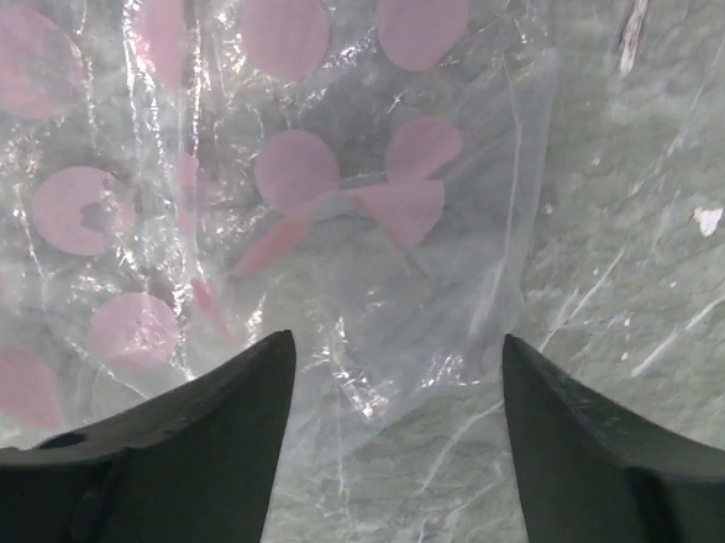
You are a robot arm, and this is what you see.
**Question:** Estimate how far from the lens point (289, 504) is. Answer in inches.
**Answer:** 9.0 inches

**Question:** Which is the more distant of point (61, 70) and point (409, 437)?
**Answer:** point (409, 437)

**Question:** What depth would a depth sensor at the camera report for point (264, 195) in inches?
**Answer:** 7.0 inches

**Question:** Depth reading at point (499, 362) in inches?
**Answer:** 8.1 inches

